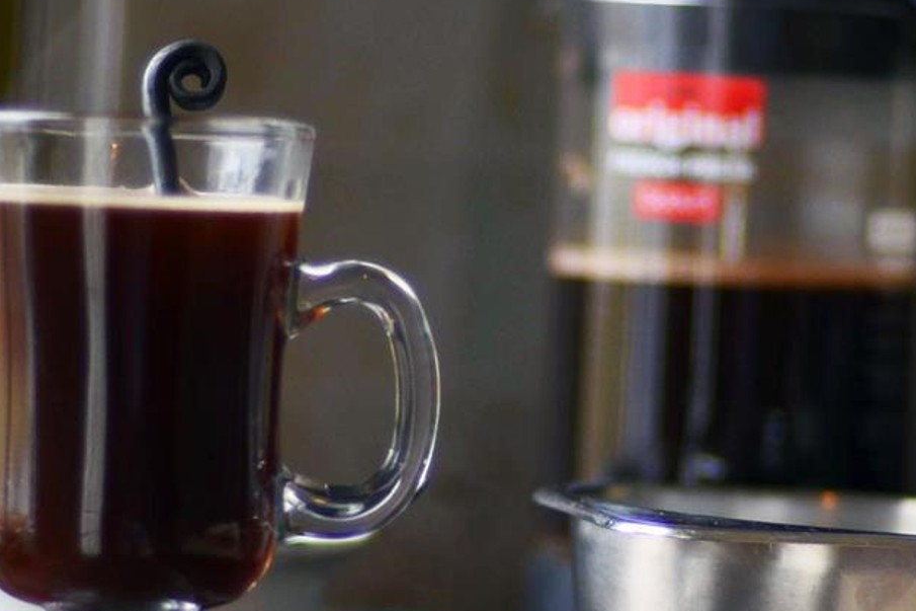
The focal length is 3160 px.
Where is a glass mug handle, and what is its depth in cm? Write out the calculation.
Position in the image: (412, 401)
Opposite edges: (358, 536), (376, 264)
Apparent size = √((376 - 358)² + (536 - 264)²) = 273 px
True size ≈ 5.9 cm
Depth = focal length × true size / apparent size = 3160 × 5.9 / 273 = 68.3 cm
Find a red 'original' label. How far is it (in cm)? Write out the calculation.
Position in the image: (687, 111)
Opposite edges: (610, 109), (764, 113)
Apparent size = √((764 - 610)² + (113 - 109)²) = 154 px
True size ≈ 3.9 cm
Depth = focal length × true size / apparent size = 3160 × 3.9 / 154 = 80.0 cm
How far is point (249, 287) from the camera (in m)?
0.649
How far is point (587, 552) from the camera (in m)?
0.704
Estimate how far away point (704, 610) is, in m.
0.673
